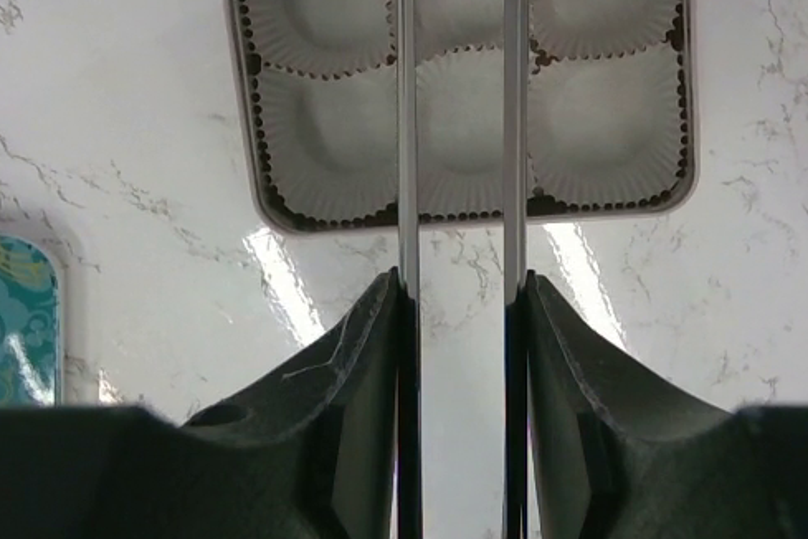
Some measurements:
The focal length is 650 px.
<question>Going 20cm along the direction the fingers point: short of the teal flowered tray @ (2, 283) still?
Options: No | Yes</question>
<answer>No</answer>
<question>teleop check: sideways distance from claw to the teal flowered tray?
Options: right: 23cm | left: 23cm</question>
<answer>left: 23cm</answer>
